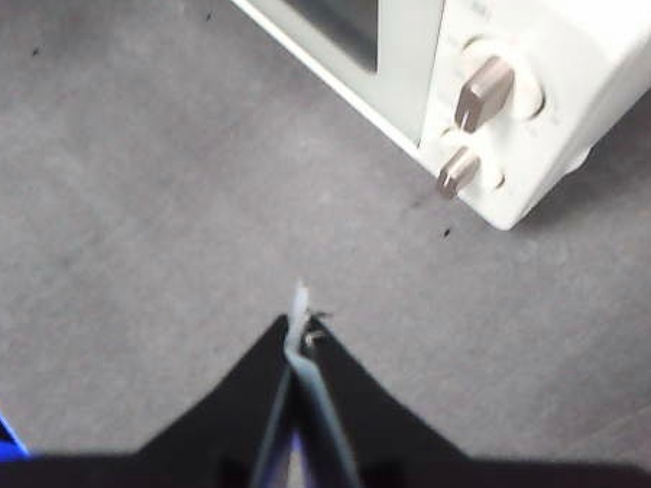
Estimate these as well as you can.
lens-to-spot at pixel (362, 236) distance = 0.387 m
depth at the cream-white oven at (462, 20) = 0.238 m
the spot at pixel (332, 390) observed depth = 0.098 m
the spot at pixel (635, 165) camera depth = 0.389 m
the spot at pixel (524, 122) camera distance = 0.252 m
